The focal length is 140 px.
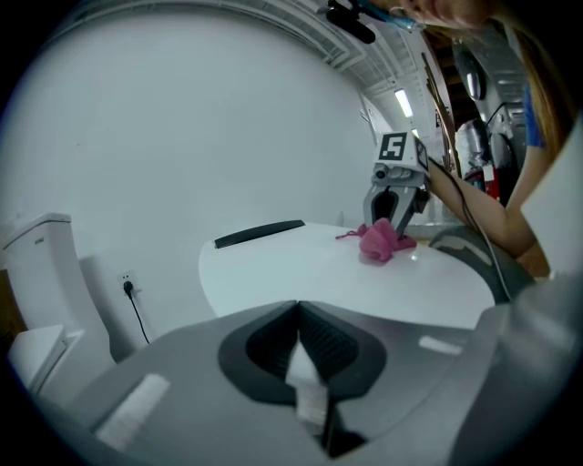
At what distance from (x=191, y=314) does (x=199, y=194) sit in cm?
51.4

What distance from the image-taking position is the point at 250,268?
0.209 m

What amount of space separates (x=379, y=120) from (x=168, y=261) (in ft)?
11.888

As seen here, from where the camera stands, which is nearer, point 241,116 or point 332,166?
point 241,116

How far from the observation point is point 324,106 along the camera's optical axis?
1004mm

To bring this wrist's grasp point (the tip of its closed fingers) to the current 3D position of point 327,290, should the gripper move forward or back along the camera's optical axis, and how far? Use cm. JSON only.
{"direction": "forward", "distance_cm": 3.1}

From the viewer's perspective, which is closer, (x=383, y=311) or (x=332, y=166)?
(x=383, y=311)

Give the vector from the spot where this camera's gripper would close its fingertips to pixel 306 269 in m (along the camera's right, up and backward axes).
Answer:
(0.009, 0.001, -0.080)

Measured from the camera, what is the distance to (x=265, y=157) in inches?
26.23

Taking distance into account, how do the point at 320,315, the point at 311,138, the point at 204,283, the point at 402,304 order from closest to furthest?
the point at 320,315 → the point at 402,304 → the point at 204,283 → the point at 311,138

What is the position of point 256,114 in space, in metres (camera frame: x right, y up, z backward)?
(-0.217, 0.676, -0.621)

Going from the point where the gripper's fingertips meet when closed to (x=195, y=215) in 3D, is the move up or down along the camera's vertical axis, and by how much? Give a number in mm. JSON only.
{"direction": "up", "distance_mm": 124}

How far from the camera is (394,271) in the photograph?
0.499 feet

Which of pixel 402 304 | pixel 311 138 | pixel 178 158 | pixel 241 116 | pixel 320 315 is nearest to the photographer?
pixel 320 315

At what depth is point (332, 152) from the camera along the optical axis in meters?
1.017

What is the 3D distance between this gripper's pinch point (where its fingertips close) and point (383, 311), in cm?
8.5

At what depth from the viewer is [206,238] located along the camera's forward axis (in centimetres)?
50.9

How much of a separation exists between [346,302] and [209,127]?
80.8cm

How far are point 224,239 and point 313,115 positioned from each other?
46.28 inches

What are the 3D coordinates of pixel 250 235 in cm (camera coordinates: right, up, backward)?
(-12.5, -0.7, -38.1)

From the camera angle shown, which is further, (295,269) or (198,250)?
(198,250)

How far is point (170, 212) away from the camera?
0.425 m

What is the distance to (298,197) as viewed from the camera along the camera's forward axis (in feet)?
2.616

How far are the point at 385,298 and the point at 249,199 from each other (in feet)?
2.072

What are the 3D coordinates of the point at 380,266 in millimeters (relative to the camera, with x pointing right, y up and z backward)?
(119, -47, -171)

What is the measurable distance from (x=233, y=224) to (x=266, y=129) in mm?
568

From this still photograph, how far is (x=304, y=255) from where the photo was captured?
0.784 ft
